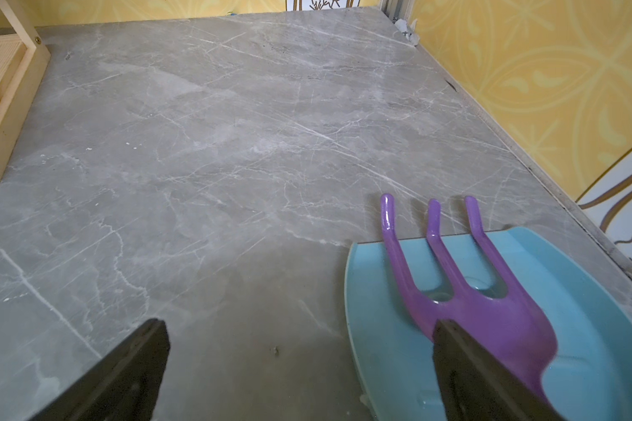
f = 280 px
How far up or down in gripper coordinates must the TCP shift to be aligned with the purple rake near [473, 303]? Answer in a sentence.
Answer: Shift 3.7 centimeters down.
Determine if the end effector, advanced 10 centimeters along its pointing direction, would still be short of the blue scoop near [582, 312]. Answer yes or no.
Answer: no
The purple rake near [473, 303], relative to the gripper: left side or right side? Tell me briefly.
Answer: Right!
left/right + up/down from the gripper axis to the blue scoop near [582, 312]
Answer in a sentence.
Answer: Shift 15.8 centimeters right and 4.7 centimeters down.
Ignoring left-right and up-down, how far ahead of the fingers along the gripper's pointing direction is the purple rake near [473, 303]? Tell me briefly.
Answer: 4.3 centimeters.
